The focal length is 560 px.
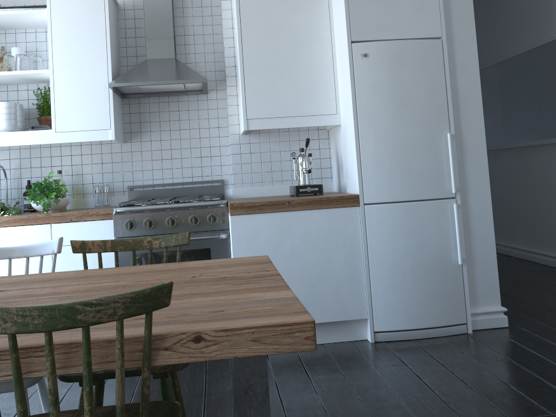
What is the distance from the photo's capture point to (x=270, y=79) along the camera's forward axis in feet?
11.9

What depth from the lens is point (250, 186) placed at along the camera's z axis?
4.02m

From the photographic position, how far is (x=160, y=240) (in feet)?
7.41

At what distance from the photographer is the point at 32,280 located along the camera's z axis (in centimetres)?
198

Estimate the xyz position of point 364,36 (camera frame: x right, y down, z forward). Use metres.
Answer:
(0.53, -1.05, 3.36)

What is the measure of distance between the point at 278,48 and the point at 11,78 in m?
1.83

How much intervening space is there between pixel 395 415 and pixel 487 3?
5053mm

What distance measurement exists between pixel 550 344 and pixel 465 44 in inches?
71.8

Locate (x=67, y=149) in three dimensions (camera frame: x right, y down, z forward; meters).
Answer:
(-1.53, -0.42, 4.00)

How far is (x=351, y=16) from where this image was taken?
3342 millimetres

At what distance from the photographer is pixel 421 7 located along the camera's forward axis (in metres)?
3.39

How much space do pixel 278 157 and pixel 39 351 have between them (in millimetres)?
2999

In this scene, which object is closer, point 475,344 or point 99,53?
point 475,344

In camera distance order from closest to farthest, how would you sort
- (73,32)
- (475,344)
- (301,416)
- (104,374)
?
(104,374), (301,416), (475,344), (73,32)

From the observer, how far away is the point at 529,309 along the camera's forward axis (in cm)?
399

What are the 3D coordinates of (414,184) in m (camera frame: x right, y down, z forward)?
(0.83, -0.15, 3.42)

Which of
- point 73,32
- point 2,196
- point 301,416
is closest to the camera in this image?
point 301,416

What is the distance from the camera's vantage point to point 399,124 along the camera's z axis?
339 centimetres

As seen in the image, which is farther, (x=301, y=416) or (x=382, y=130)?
(x=382, y=130)

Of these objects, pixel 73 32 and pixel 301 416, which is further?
pixel 73 32

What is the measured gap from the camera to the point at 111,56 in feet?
12.0

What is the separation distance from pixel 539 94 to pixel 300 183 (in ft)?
9.48

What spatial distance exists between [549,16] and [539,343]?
317 centimetres
